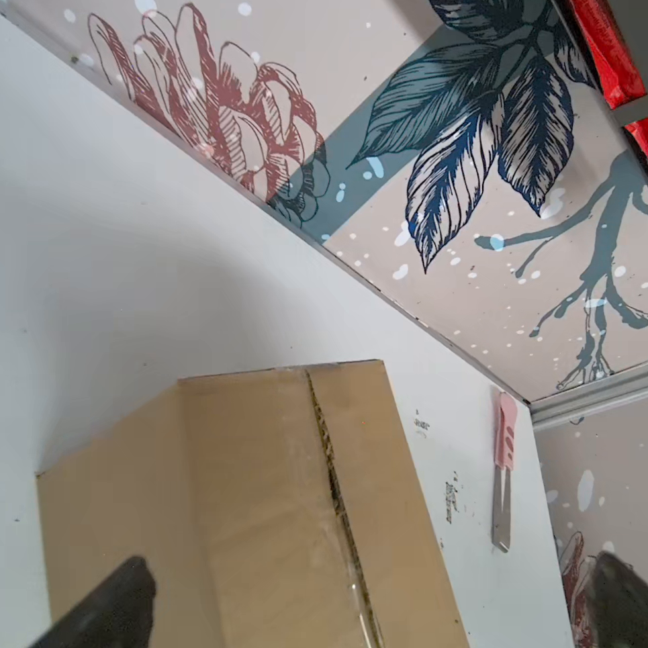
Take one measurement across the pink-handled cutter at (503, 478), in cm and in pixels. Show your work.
Actual size ≈ 22.6 cm
Edges: (499, 547), (508, 394)
Size in the image = √((508 - 499)² + (547 - 394)²) = 153 px
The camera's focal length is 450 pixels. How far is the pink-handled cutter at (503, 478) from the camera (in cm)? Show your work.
Depth = focal length × actual size / size in the image = 450 × 22.6 / 153 = 66.5 cm
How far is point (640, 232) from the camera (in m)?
0.580
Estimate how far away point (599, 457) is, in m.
0.799
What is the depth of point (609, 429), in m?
0.808
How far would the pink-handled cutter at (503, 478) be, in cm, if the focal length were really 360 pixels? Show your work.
Depth = focal length × actual size / size in the image = 360 × 22.6 / 153 = 53.2 cm
